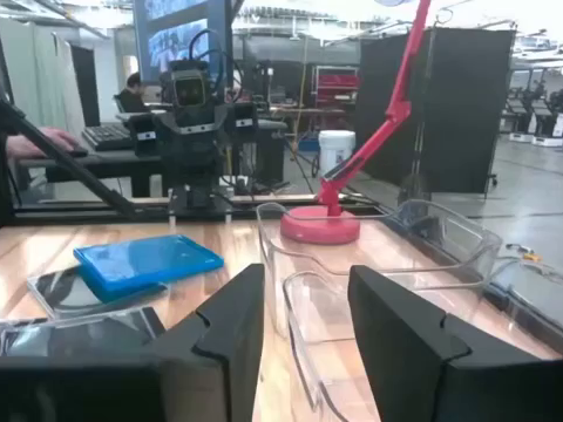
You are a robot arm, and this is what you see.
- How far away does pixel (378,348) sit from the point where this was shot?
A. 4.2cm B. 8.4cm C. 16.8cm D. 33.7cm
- B
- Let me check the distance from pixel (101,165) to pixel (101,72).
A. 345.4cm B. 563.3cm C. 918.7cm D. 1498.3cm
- A
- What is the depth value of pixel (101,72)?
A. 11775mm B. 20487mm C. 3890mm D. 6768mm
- C
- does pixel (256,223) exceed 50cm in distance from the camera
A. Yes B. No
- A
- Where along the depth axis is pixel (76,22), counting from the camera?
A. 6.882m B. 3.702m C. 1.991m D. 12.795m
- B
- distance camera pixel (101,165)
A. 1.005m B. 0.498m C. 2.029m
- A
